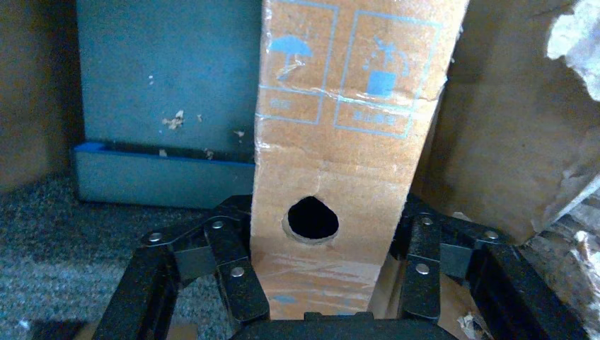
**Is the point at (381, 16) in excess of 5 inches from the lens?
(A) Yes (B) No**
B

